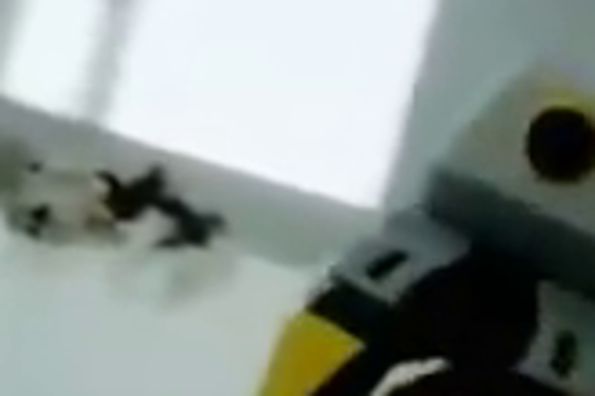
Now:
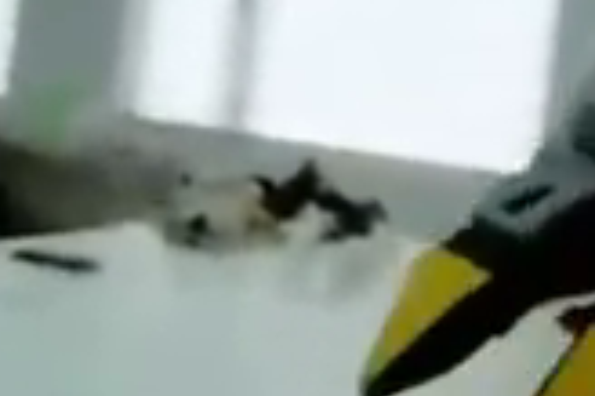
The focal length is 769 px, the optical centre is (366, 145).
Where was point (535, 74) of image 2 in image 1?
[393, 115]
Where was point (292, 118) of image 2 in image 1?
[145, 120]
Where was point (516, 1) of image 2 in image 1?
[384, 38]
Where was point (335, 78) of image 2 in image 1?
[195, 86]
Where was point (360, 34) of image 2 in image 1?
[227, 47]
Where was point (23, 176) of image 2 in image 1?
out of view
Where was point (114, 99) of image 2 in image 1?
out of view
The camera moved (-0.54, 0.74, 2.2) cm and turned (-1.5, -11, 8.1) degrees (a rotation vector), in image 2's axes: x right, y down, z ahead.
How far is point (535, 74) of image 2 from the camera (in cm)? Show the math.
Match in image 1: (393, 115)
Lens distortion: small
Without the rotation = (393, 115) rotated by (1.5, 11, -8.1) degrees = (537, 80)
Disparity in y = 80 - 74 = 6 px, too small to triangulate
Depth ≈ 244.5 cm
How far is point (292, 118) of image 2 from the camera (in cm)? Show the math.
Match in image 1: (145, 120)
Lens distortion: too large to triangulate
Depth ≈ 272.6 cm
